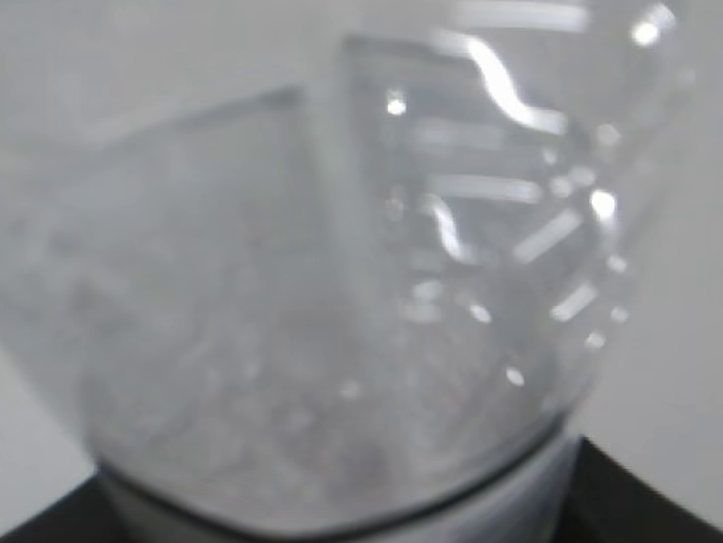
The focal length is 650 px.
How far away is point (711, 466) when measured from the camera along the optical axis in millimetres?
242

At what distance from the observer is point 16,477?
293 mm

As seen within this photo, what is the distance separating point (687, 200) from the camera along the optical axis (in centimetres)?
29.6

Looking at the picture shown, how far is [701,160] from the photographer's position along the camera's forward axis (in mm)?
306

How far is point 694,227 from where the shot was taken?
0.290 meters

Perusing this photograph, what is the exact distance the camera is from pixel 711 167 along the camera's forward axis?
0.998ft

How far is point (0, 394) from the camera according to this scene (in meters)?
0.291

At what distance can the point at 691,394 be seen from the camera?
0.255 meters

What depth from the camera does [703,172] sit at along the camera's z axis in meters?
0.302
